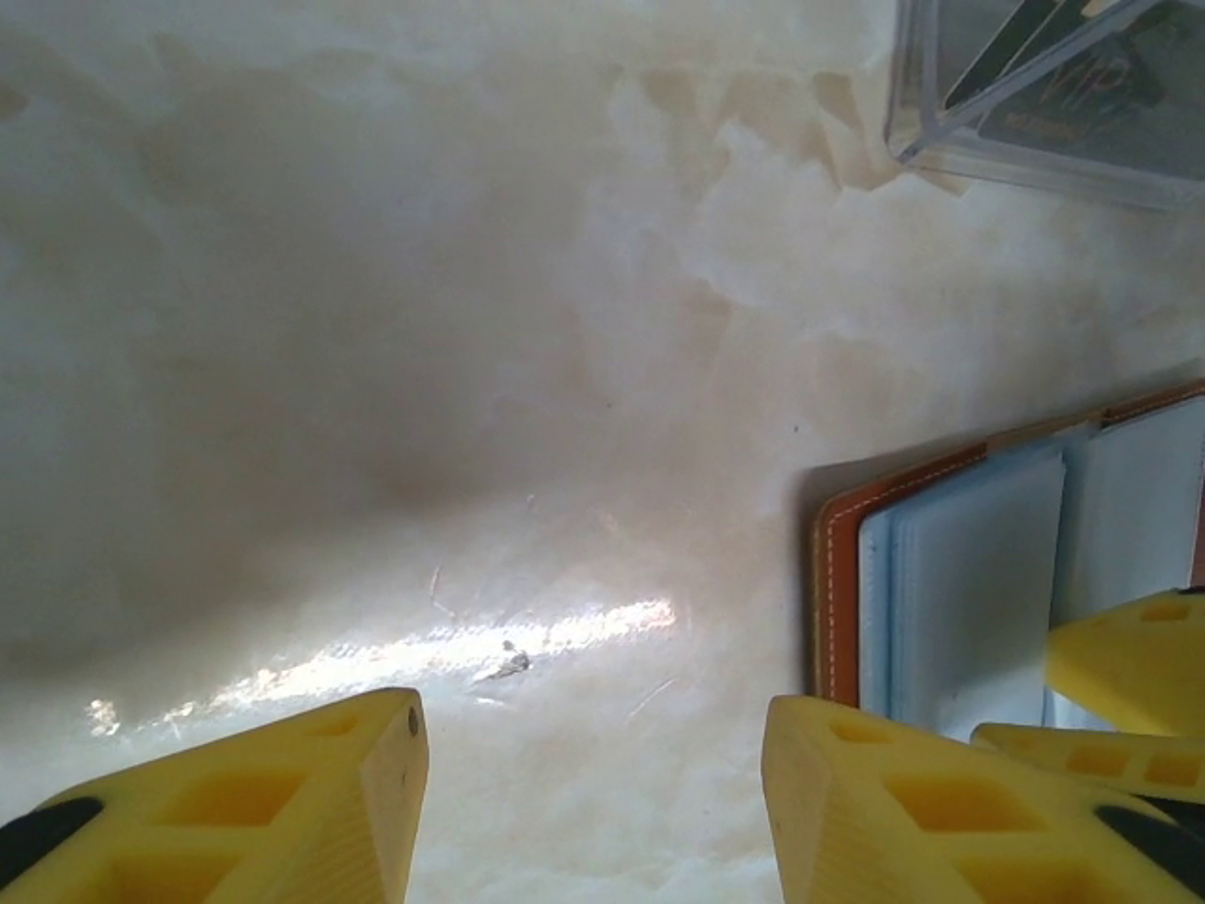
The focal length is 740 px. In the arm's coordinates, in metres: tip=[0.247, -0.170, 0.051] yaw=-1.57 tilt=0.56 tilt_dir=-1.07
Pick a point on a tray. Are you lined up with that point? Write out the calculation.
Tray: pixel (1017, 142)
Spot straight below the gripper: (486, 617)
Error right in the picture ≈ 0.116 m
Error up in the picture ≈ 0.087 m
Picture right, in the arm's axes = (cos(yaw), sin(yaw)) = (cos(-1.57), sin(-1.57)) = (0.001, -1.000)
Picture up, in the arm's axes = (-sin(yaw), cos(yaw)) = (1.000, 0.001)
Move = error right × picture right + error up × picture up = 0.116 × (0.001, -1.000) + 0.087 × (1.000, 0.001) = (0.087, -0.116) m
New position = tip + move = (0.247, -0.170) + (0.087, -0.116) = (0.334, -0.286) m
Length of the move = √(0.087² + (-0.116)²) = 0.145 m
Lined up (within 0.02 m)? 0.145 ≥ 0.02, so no
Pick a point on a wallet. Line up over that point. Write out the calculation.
Wallet: pixel (961, 586)
Spot straight below the gripper: (486, 617)
Error right in the picture ≈ 0.107 m
Error up in the picture ≈ -0.009 m (as if seen from straight overhead; perspective puts the point's pixel above the landing spot)
Picture right, in the arm's axes = (cos(yaw), sin(yaw)) = (cos(-1.57), sin(-1.57)) = (0.001, -1.000)
Picture up, in the arm's axes = (-sin(yaw), cos(yaw)) = (1.000, 0.001)
Move = error right × picture right + error up × picture up = 0.107 × (0.001, -1.000) + (-0.009) × (1.000, 0.001) = (-0.009, -0.107) m
New position = tip + move = (0.247, -0.170) + (-0.009, -0.107) = (0.238, -0.277) m
Length of the move = √((-0.009)² + (-0.107)²) = 0.107 m
Lined up already (within 0.02 m)? 0.107 ≥ 0.02, so no
